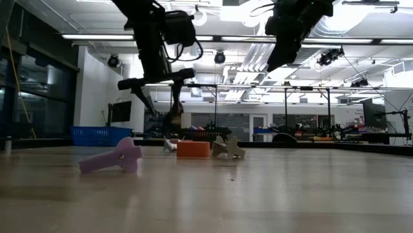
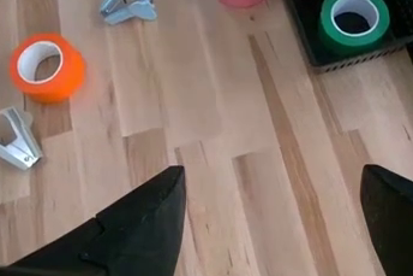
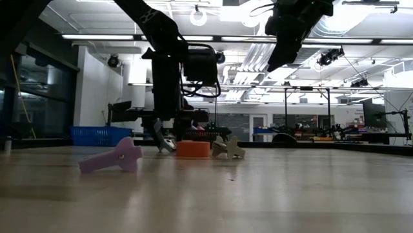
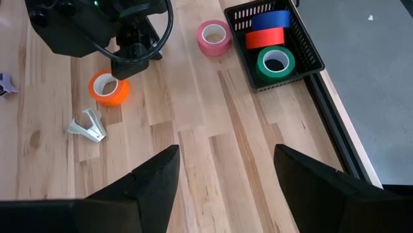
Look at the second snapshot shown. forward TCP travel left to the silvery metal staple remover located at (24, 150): 209 millimetres
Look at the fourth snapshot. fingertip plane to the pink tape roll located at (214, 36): 328 millimetres
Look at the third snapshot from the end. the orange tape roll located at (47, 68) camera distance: 377 millimetres
